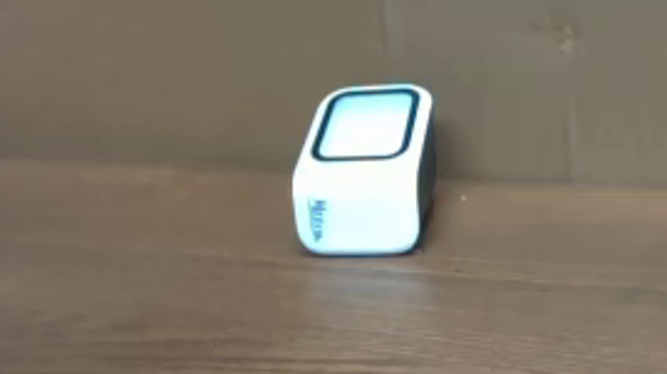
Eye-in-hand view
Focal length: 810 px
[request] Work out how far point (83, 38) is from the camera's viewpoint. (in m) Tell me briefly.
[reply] Roughly 0.843 metres from the viewpoint.
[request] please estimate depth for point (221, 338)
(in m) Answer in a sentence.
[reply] It's roughly 0.497 metres from the lens.
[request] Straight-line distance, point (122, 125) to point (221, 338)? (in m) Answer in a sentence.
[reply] The distance is about 0.425 metres.
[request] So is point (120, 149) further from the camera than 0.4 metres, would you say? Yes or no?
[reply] yes
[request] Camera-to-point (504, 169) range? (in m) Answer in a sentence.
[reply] The depth is 0.658 metres.
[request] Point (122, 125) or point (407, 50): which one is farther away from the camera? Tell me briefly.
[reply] Farther: point (122, 125)
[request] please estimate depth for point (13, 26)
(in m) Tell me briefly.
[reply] Close to 0.890 metres.
